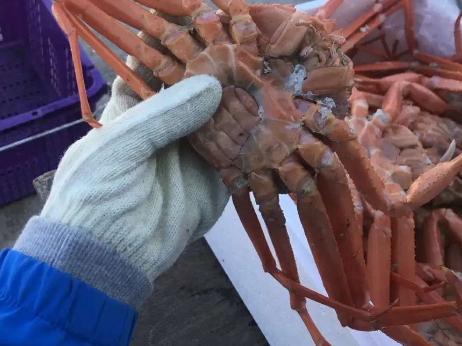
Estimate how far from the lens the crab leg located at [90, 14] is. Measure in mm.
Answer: 557
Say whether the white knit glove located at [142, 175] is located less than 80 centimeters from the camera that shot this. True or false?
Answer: true
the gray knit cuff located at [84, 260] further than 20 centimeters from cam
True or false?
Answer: true
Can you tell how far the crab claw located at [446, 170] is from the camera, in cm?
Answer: 58.0
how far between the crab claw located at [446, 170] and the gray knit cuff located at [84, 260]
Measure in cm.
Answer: 26.9
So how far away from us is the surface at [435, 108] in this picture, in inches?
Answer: 32.9
